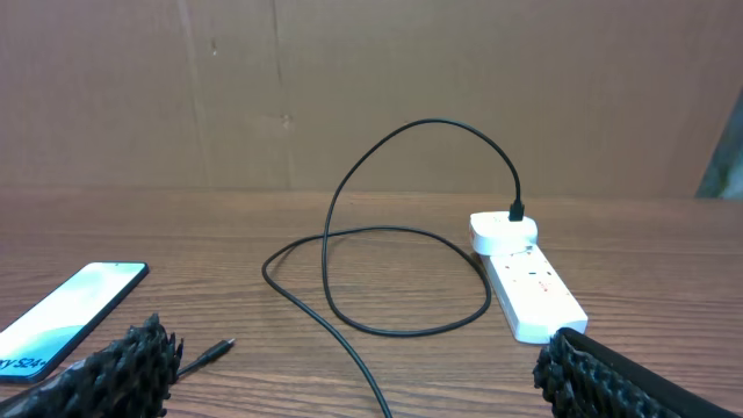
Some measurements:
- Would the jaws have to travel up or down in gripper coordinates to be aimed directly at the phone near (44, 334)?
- Shift down.
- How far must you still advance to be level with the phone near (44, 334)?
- The phone near (44, 334) is 0.184 metres ahead.
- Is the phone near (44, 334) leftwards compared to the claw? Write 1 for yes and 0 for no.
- 1
